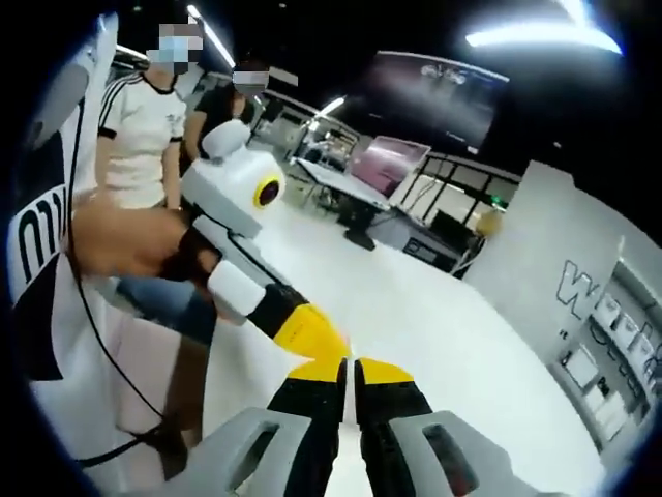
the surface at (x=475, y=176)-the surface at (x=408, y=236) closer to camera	surface at (x=408, y=236)
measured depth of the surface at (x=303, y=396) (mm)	70
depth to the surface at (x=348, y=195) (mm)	602
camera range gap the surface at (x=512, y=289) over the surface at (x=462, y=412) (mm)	1888
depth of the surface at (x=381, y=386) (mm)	78
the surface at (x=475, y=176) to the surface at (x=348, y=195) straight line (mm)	4156
